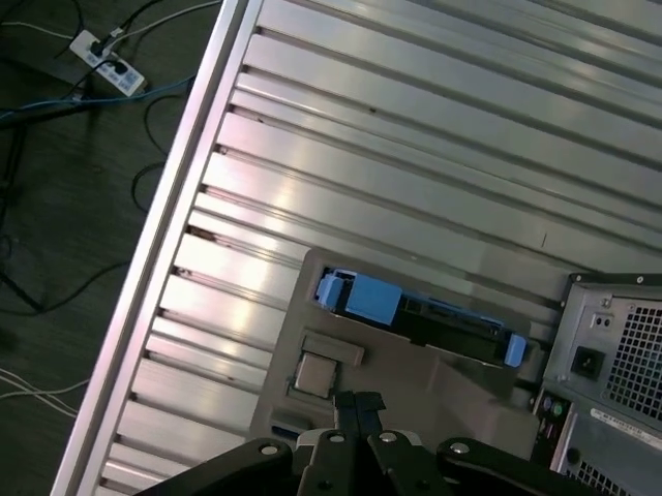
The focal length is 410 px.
The point at [419, 315] or pixel [178, 25], which one's closer?
=> point at [419, 315]
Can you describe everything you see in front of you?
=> I'm looking down at a ridged, silver metal surface with a grey tray on it, and my black gripper shows at the bottom edge. The tray holds a blue and black part and a small silver square piece, and a metal computer-like case with vent holes is at the right. Beyond the surface's edge, a dark floor has cables and a power strip on it.
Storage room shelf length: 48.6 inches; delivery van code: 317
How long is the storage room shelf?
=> The storage room shelf is 48.6 inches long.
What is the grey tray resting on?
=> The ridged metal surface
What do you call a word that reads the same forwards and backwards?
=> A word that reads the same in both directions is called a palindrome.
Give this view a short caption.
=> Robot gripper over a workbench
